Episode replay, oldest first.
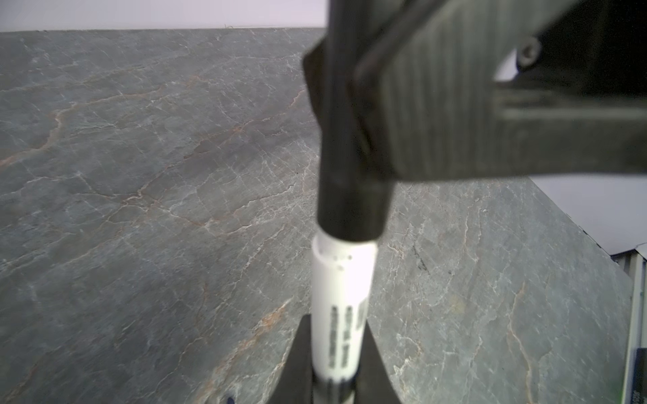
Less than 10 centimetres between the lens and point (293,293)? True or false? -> false
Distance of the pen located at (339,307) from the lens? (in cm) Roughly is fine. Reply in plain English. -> Around 5 centimetres.
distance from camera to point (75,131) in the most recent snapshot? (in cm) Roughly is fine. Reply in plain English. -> 22 centimetres or so.
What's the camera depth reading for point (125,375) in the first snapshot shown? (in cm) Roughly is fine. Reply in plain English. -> Looks like 15 centimetres.
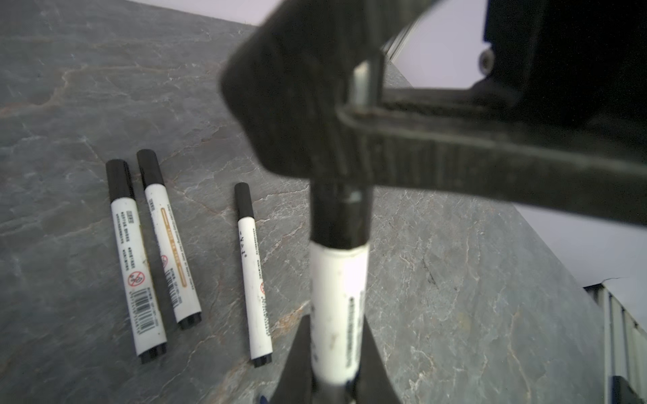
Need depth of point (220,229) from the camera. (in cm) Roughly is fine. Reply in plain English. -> Estimated at 19 centimetres.
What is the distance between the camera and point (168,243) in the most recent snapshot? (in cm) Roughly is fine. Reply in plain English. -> 16 centimetres from the camera.
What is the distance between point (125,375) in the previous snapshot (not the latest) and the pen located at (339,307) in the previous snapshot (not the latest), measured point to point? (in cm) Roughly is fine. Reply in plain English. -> Estimated: 20 centimetres.
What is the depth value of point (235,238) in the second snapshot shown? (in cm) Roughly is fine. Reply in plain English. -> Maybe 20 centimetres.
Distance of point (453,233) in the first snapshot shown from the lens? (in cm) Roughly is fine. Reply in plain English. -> Somewhere near 31 centimetres.
